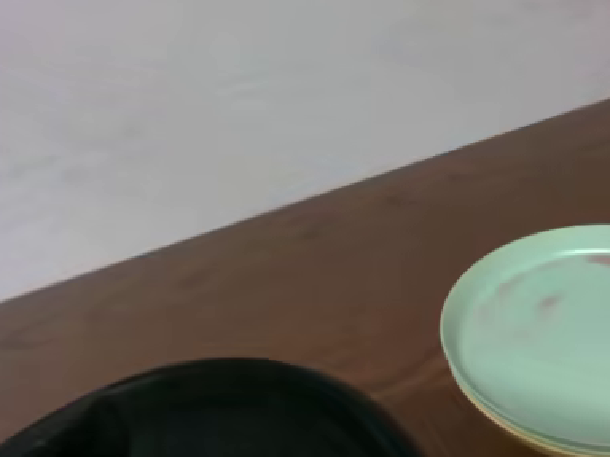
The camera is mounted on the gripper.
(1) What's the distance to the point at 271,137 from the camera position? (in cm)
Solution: 58.7 cm
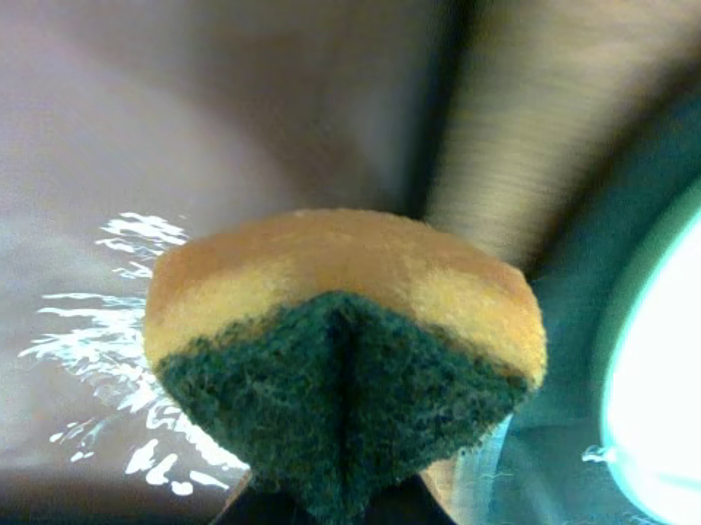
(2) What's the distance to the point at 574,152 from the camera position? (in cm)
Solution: 15.4 cm
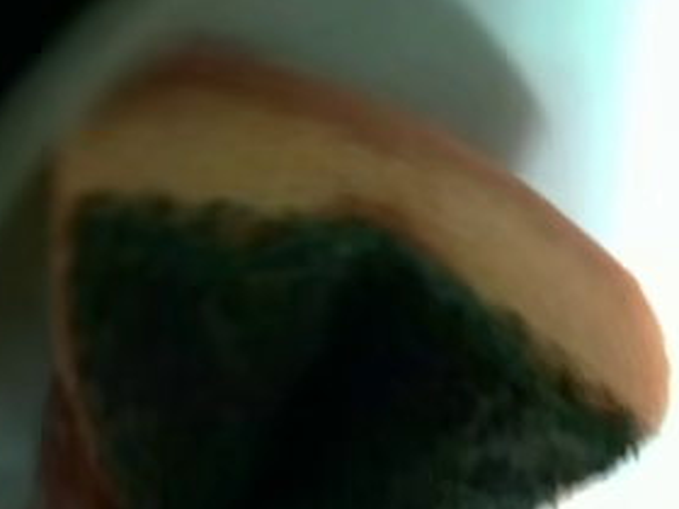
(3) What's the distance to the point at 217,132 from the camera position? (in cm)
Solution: 8.0 cm
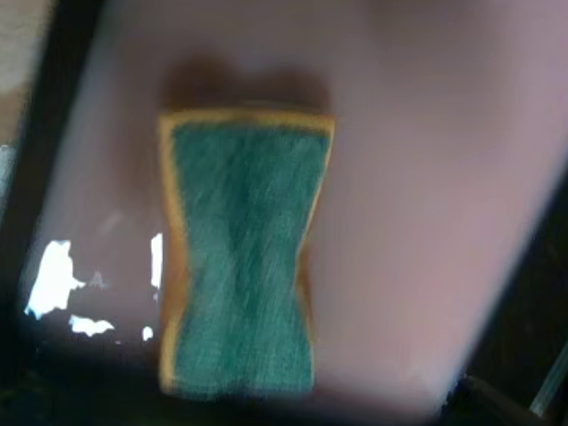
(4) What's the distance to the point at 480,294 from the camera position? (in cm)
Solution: 21.3 cm
